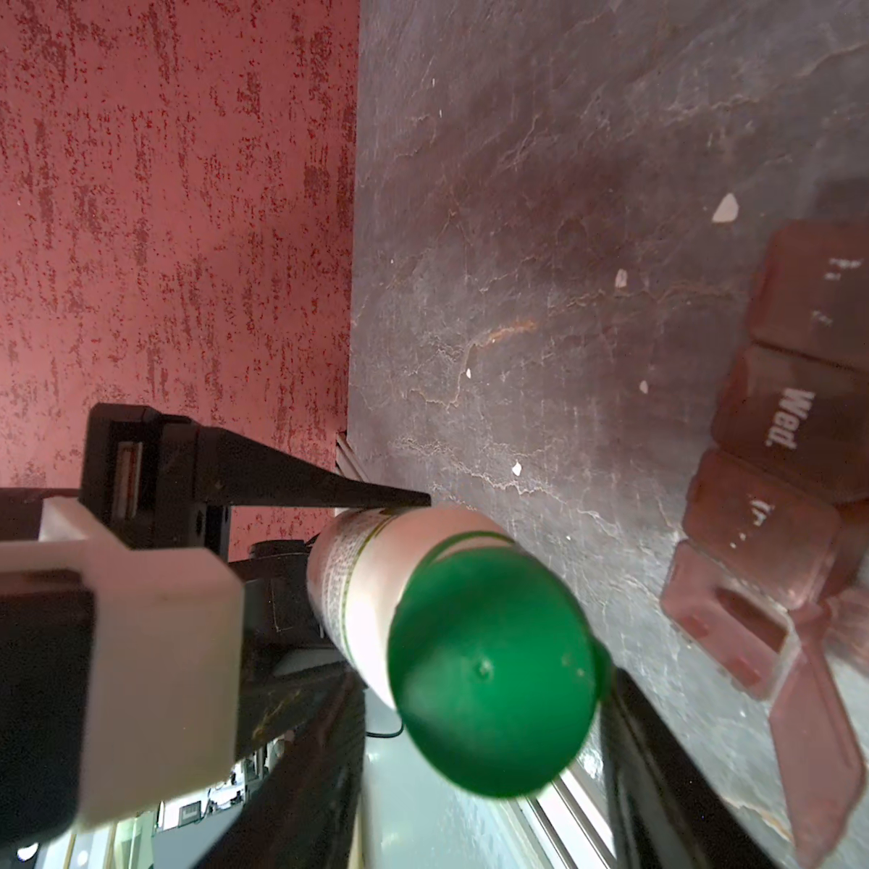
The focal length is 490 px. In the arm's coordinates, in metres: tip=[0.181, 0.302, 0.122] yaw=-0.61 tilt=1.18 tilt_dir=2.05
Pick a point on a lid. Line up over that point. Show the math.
Lid: at (495, 656)
Going straight down, the gripper lands at: (470, 701)
Gap right in the picture ≈ 0.009 m
Gap up in the picture ≈ 0.011 m
Picture right, in the arm's axes = (cos(yaw), sin(yaw)) = (cos(-0.61), sin(-0.61)) = (0.820, -0.573)
Picture up, in the arm's axes = (-sin(yaw), cos(yaw)) = (0.573, 0.820)
Move = gap right × picture right + gap up × picture up = 0.009 × (0.820, -0.573) + 0.011 × (0.573, 0.820) = (0.014, 0.004) m
Target = tip + move = (0.181, 0.302) + (0.014, 0.004) = (0.195, 0.306) m
Distance to move = √(0.014² + 0.004²) = 0.015 m
Lined up before moving (within 0.02 m)? 0.015 < 0.02, so yes
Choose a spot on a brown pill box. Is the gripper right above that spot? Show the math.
Brown pill box: at (867, 297)
Going straight down, the gripper lands at: (470, 701)
Gap right in the picture ≈ 0.025 m
Gap up in the picture ≈ 0.075 m
Picture right, in the arm's axes = (cos(yaw), sin(yaw)) = (cos(-0.61), sin(-0.61)) = (0.820, -0.573)
Picture up, in the arm's axes = (-sin(yaw), cos(yaw)) = (0.573, 0.820)
Move = gap right × picture right + gap up × picture up = 0.025 × (0.820, -0.573) + 0.075 × (0.573, 0.820) = (0.063, 0.047) m
Target = tip + move = (0.181, 0.302) + (0.063, 0.047) = (0.244, 0.349) m
Distance to move = √(0.063² + 0.047²) = 0.079 m
Lined up (within 0.02 m)? 0.079 ≥ 0.02, so no
